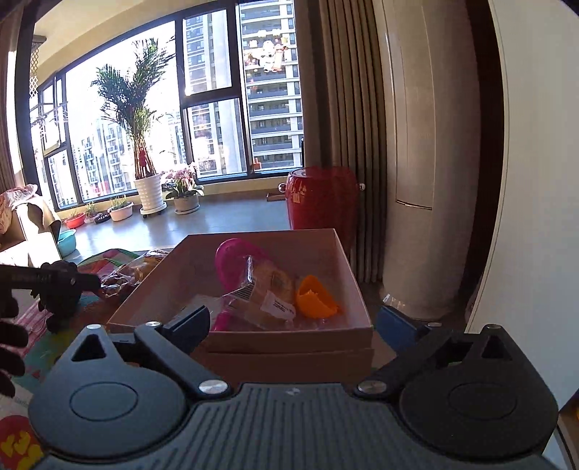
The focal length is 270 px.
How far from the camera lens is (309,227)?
914mm

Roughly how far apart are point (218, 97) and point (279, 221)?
1584 millimetres

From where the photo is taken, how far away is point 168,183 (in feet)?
8.516

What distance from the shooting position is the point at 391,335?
112 mm

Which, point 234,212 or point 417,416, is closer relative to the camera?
point 417,416

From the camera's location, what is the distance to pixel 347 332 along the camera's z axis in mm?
154

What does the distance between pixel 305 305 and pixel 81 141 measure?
13.018 feet

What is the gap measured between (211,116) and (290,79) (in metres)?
0.919

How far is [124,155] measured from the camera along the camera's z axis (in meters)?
2.710

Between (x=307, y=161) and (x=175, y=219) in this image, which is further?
(x=175, y=219)

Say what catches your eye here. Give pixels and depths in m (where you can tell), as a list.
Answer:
- wrapped pastry (268, 293)
- pink cardboard box (356, 289)
- tall white air conditioner (420, 181): 0.757 m

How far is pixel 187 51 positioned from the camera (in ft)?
7.272

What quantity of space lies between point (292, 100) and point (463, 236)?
7.662 feet

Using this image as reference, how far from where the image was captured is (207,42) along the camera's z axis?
7.172ft

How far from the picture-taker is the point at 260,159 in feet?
9.248

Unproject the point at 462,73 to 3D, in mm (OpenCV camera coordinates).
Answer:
(514, -519, 577)

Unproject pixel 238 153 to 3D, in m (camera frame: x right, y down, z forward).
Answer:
(-0.596, -0.990, 2.781)

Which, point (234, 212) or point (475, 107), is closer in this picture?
point (475, 107)
